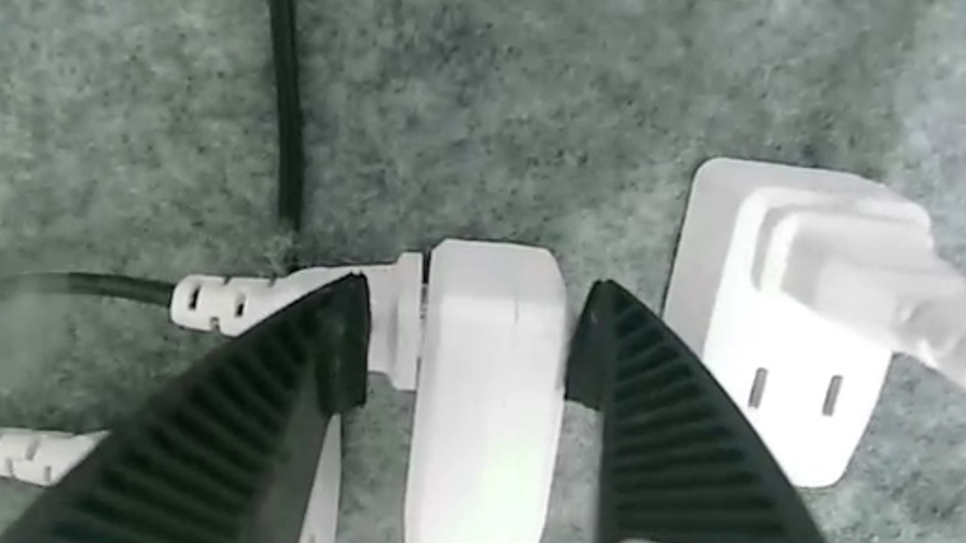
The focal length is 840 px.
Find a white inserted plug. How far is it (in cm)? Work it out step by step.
Location: (810, 277)
Opposite edges: (728, 161), (879, 395)
Apparent size = sqrt((879 - 728)^2 + (395 - 161)^2) = 278 px
True size: about 4.1 cm
Depth = focal length * true size / apparent size = 840 * 4.1 / 278 = 12.4 cm
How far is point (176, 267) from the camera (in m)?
0.14
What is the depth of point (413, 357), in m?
0.13
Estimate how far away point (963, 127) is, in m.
0.13
